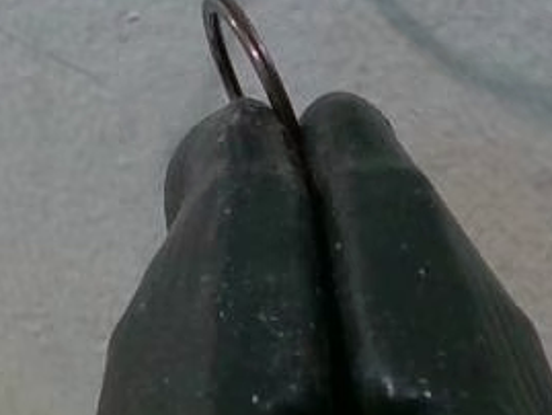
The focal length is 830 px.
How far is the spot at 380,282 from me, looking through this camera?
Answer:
Approximately 2.6 in.
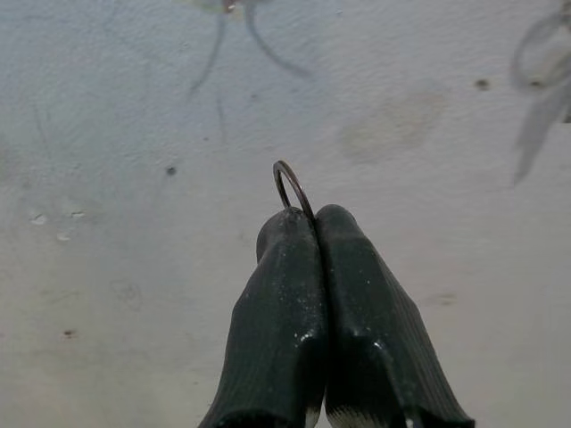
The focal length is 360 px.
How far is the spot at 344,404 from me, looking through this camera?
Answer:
Approximately 2.5 in.
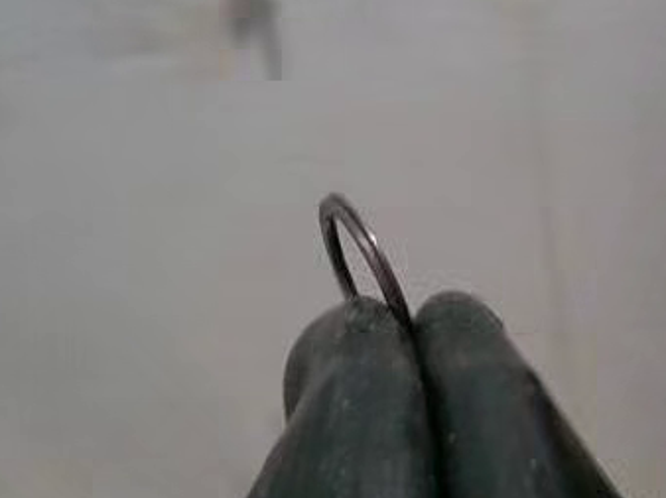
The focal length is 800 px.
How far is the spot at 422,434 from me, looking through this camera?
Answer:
Approximately 2.7 in.
